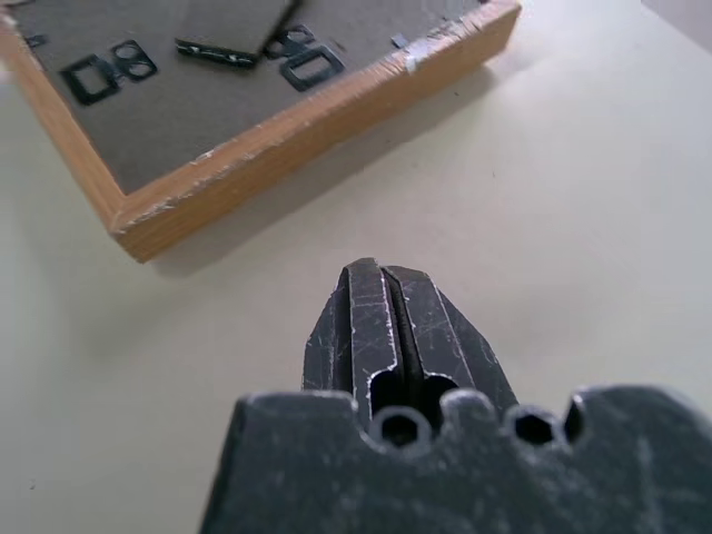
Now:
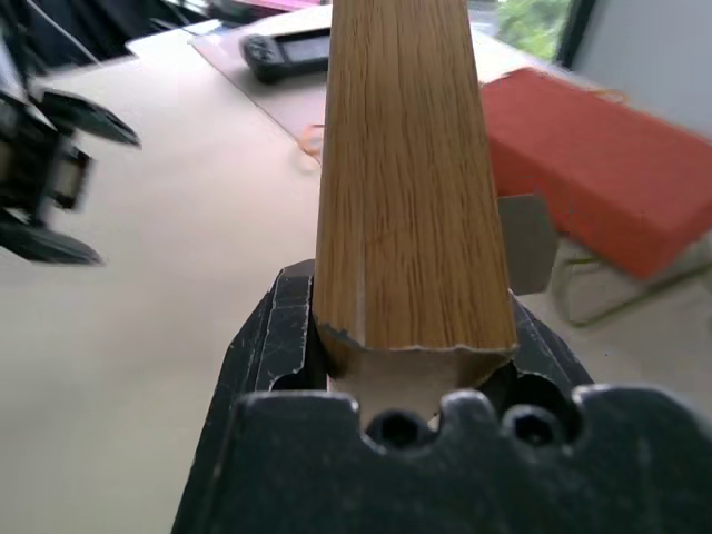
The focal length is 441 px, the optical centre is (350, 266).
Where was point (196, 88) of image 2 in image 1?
out of view
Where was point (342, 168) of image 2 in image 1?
moved
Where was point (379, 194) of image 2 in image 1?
moved
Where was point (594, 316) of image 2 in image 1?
out of view
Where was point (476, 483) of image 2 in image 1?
on the gripper
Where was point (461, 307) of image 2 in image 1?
moved
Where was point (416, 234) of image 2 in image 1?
moved
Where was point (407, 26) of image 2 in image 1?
out of view
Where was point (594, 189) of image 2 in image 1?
out of view
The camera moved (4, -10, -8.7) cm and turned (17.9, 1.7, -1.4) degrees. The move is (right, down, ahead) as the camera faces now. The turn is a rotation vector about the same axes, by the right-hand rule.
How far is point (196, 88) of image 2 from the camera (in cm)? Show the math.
Match in image 1: out of view, so can't triangulate
Depth ≈ 58.4 cm
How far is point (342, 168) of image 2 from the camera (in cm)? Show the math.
Match in image 1: it moved, so can't triangulate
Depth ≈ 7.5 cm
